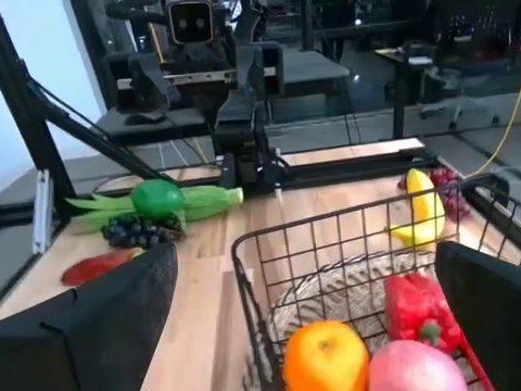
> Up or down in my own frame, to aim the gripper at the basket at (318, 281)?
down
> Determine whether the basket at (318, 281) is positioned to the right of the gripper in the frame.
yep
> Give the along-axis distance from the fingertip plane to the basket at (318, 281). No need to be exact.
~29 centimeters
